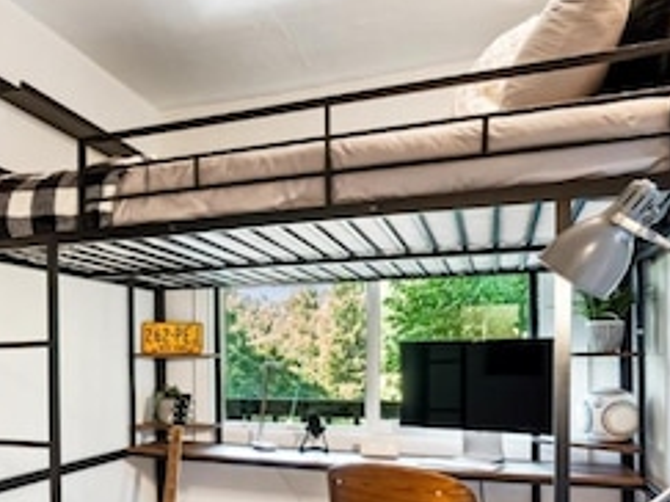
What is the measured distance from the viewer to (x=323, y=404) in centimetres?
357

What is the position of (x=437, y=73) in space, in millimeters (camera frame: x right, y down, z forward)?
(403, -781, 3579)

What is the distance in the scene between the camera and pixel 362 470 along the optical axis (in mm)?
2597

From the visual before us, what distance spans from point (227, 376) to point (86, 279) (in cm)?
101

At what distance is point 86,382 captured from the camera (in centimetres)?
297

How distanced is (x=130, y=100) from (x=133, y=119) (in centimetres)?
9

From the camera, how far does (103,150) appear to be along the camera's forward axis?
3.21 m

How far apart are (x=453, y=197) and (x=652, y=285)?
1547 mm

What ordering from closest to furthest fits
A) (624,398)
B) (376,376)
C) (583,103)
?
(583,103)
(624,398)
(376,376)

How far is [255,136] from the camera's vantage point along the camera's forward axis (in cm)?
378

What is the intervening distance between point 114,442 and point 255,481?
2.53 feet

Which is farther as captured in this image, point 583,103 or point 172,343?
point 172,343

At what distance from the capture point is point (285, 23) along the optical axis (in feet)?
9.89

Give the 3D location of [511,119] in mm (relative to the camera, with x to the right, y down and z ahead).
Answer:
(390, -296, 1912)

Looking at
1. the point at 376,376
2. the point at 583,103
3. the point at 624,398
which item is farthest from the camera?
the point at 376,376

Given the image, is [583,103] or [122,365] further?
[122,365]

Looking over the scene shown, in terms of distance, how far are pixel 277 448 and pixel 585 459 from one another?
136cm

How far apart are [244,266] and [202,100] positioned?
3.70ft

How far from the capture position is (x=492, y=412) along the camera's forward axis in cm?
316

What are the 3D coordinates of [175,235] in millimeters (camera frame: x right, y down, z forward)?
(-509, -45, 2140)

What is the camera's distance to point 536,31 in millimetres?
2121

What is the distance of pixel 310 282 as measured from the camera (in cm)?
361
